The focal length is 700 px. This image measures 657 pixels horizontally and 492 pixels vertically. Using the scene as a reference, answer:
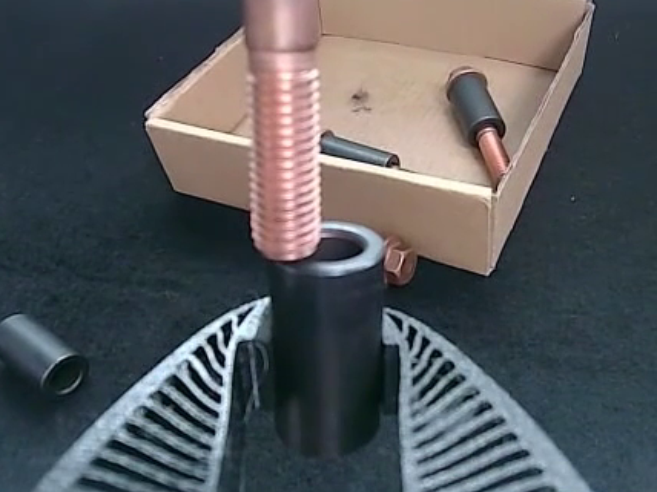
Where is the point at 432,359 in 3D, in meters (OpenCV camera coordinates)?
(0.017, 0.019, 0.117)

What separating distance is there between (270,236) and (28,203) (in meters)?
0.289

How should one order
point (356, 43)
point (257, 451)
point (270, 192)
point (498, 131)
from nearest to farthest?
1. point (270, 192)
2. point (257, 451)
3. point (498, 131)
4. point (356, 43)

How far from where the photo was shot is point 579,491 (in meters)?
0.087

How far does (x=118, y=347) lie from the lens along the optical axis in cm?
28.3

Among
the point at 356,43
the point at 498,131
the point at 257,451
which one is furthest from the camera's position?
the point at 356,43

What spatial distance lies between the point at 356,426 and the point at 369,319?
2.1cm

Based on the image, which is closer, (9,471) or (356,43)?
(9,471)

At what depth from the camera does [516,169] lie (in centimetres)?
25.9

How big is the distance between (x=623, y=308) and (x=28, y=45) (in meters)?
0.419

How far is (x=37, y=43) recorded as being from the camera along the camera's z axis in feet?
1.577

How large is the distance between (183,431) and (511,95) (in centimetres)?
29.2

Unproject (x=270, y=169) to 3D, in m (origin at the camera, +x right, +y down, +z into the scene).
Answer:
(-0.008, -0.011, 0.100)

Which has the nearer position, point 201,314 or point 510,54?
point 201,314

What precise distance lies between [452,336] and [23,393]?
16.4 cm

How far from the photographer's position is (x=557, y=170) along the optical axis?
1.035 feet

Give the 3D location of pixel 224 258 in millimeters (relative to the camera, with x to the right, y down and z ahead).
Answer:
(-45, 5, 308)

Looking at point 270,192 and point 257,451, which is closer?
point 270,192

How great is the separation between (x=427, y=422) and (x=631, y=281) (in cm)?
19.3

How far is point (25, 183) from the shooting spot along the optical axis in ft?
1.211

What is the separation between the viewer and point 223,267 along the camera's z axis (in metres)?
0.304

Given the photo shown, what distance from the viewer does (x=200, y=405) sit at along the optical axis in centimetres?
10.5

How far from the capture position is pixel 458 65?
1.214ft
